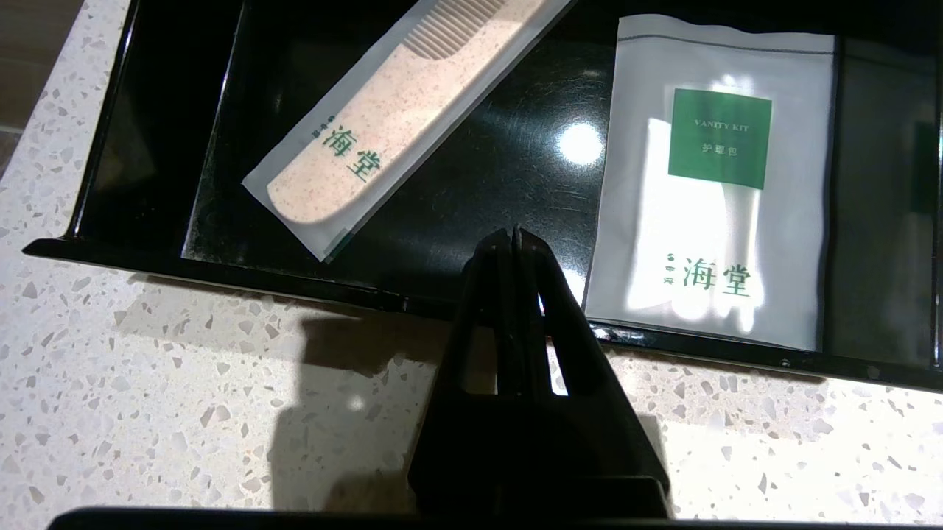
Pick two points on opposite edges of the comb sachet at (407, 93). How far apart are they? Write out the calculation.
Actual size ~ 4.0 cm
Opposite edges: (366, 53), (449, 133)
Size in the image = sqrt((449 - 366)**2 + (133 - 53)**2) = 115 px
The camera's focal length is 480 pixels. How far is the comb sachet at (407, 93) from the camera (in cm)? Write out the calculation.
Depth = focal length * actual size / size in the image = 480 * 4.0 / 115 = 16.7 cm
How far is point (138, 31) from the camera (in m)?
0.137
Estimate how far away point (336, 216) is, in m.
0.152
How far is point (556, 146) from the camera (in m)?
0.154
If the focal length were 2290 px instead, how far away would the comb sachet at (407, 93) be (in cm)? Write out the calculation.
Depth = focal length * actual size / size in the image = 2290 * 4.0 / 115 = 79.7 cm
